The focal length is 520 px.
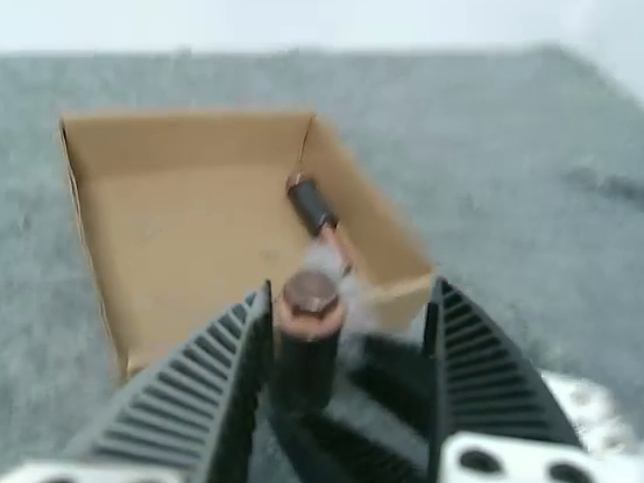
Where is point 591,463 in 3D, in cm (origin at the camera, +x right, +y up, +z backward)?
(3.7, -3.1, -7.2)

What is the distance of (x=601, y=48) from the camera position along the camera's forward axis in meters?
0.69

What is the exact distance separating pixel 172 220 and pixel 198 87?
19.0 centimetres

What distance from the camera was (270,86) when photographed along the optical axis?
0.49m

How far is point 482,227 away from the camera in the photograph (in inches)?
15.21

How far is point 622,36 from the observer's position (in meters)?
0.66

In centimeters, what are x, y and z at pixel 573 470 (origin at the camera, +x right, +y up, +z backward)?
(3.5, -3.2, -7.2)

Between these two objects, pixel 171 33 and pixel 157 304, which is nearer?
pixel 157 304

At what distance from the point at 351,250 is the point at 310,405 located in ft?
0.61

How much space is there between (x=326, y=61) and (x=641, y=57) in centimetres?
41.0

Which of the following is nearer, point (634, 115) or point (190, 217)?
point (190, 217)

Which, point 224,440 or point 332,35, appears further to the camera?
point 332,35

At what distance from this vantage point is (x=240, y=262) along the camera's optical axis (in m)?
0.31

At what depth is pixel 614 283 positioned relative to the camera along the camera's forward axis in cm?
36.5

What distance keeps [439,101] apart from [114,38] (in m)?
0.31

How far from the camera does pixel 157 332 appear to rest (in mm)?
264

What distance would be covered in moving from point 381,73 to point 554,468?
518 millimetres

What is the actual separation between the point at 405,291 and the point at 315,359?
111 mm

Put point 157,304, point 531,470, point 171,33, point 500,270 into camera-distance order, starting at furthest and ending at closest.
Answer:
point 171,33
point 500,270
point 157,304
point 531,470

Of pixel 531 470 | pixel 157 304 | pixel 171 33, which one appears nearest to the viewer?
pixel 531 470

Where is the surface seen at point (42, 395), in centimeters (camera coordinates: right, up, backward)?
(-11.7, -6.4, -22.5)

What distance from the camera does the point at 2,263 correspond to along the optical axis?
10.82 inches

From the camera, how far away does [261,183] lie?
358mm
